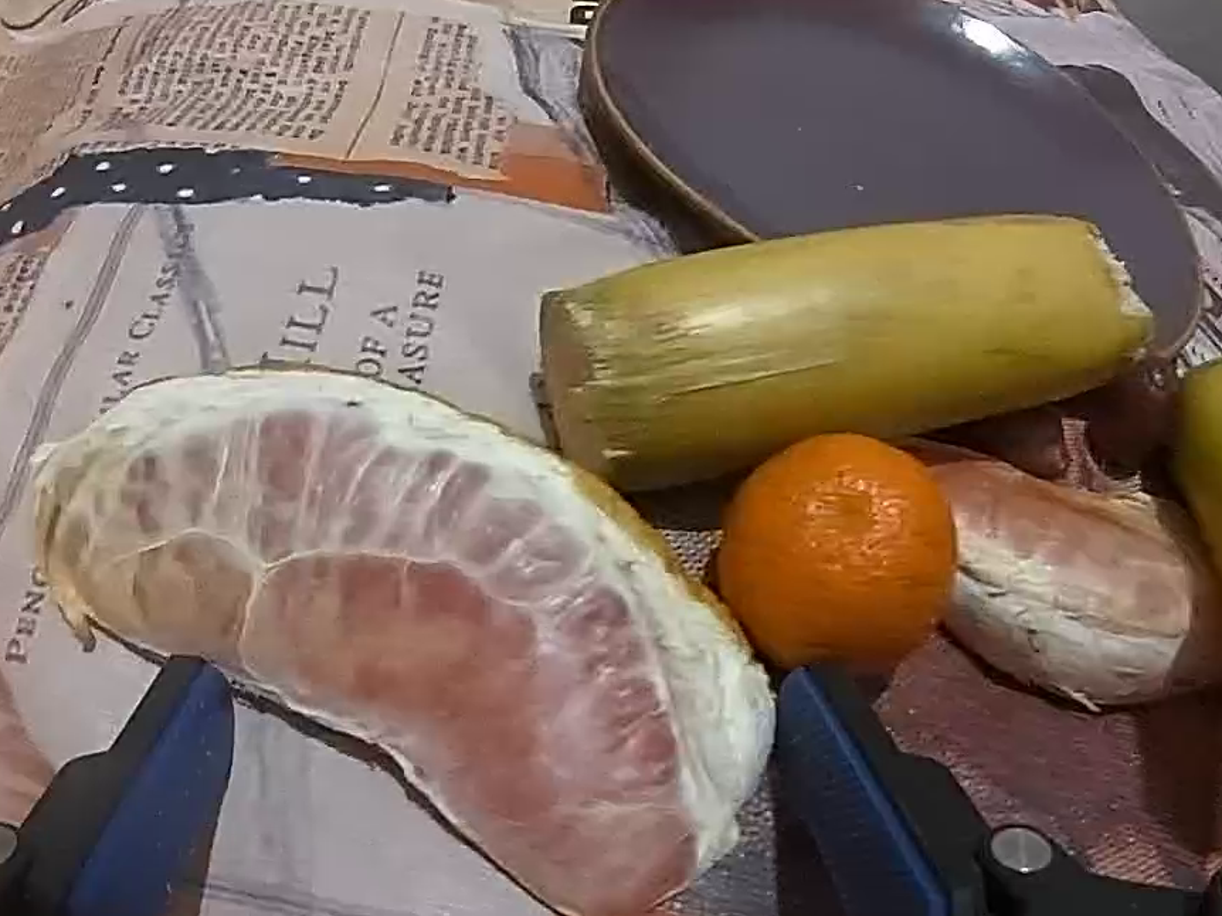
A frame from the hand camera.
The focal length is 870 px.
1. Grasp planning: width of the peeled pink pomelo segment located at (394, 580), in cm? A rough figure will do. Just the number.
5
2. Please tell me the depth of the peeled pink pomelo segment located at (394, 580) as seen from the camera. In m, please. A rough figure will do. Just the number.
0.11
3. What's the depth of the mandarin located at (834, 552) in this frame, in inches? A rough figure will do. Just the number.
5
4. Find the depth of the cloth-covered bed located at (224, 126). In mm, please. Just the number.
196
